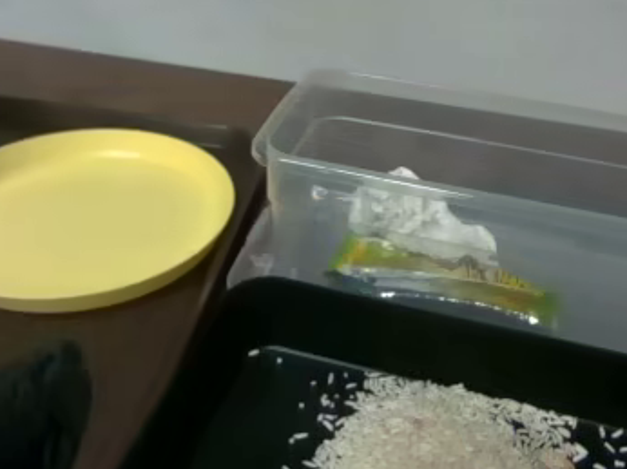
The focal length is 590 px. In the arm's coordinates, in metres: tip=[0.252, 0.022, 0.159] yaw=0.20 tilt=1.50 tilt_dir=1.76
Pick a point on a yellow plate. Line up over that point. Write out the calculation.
Yellow plate: pixel (78, 216)
Spot straight below the gripper: below the image
Gap right in the image ≈ -0.177 m
Gap up in the image ≈ 0.251 m
Image right, in the arm's axes = (cos(yaw), sin(yaw)) = (cos(0.20), sin(0.20)) = (0.980, 0.199)
Image up, in the arm's axes = (-sin(yaw), cos(yaw)) = (-0.199, 0.980)
Move = gap right · image right + gap up · image up = -0.177 · (0.980, 0.199) + 0.251 · (-0.199, 0.980) = (-0.223, 0.211) m
Goal = tip + move = (0.252, 0.022) + (-0.223, 0.211) = (0.029, 0.233) m
Distance to move = √((-0.223)² + 0.211²) = 0.307 m
Lined up before moving (within 0.02 m)? 0.307 ≥ 0.02, so no
